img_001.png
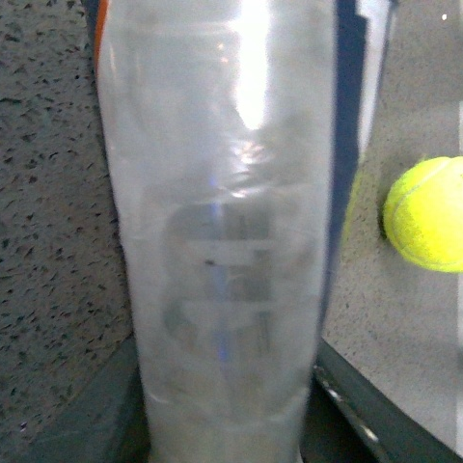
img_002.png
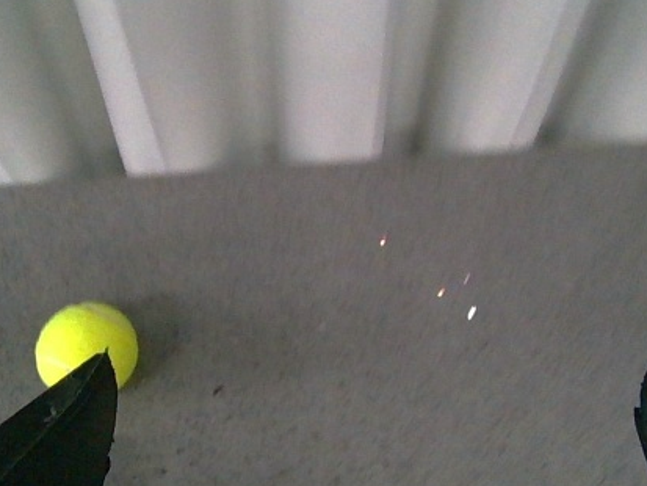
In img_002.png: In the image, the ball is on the left.
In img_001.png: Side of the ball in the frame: right.
